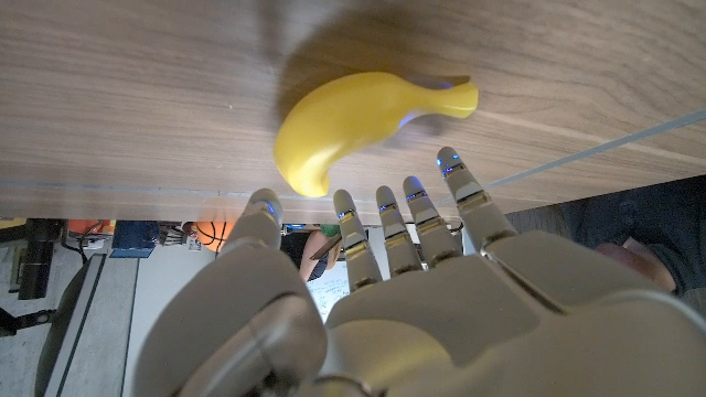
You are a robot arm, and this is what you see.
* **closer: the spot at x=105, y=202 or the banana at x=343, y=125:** the banana at x=343, y=125
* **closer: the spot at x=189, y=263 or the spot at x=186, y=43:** the spot at x=186, y=43
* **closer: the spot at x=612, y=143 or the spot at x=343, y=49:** the spot at x=343, y=49
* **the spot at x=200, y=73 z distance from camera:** 0.12 metres
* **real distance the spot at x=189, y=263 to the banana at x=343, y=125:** 2.38 metres
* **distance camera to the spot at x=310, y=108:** 0.12 metres
